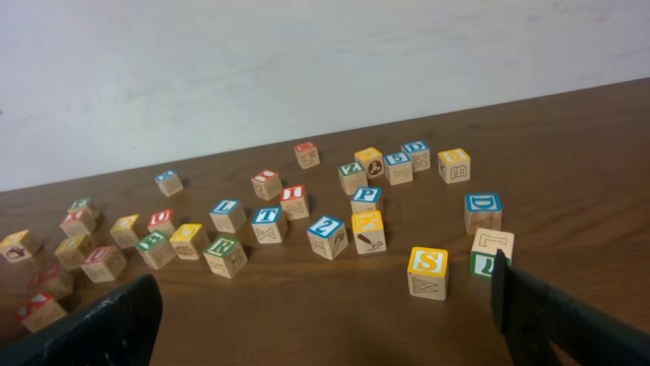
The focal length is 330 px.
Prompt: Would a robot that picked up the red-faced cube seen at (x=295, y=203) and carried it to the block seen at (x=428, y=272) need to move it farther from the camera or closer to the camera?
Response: Closer.

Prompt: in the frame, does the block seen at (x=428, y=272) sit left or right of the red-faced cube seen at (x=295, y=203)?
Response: Right.

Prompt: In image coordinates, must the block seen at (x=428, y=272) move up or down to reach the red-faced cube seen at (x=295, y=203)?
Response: Up.

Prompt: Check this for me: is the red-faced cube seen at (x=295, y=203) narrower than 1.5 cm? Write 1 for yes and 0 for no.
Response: 0

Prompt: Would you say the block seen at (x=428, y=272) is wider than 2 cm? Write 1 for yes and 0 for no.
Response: 1

